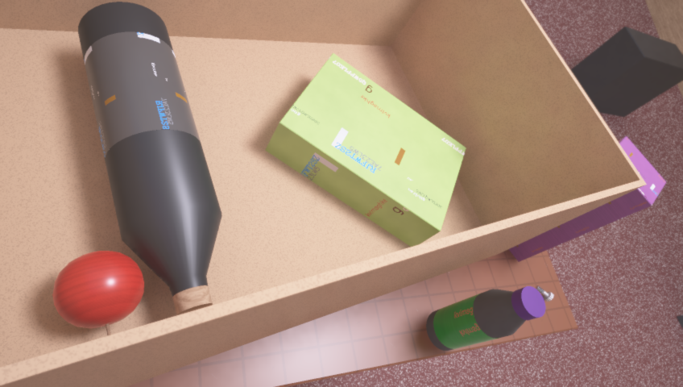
Comparing how far the box @ [370, 151] and pixel [122, 209] are from the camera, the farther is the box @ [370, 151].
Looking through the camera, pixel [69, 101] is about 44 cm away.
Relative to the camera, the bottle @ [151, 147] sits at a depth of 36 cm.
distance from the box @ [370, 151] to pixel [69, 101] is roughly 33 cm
Pixel [122, 209] and the bottle @ [151, 147] are 6 cm apart.
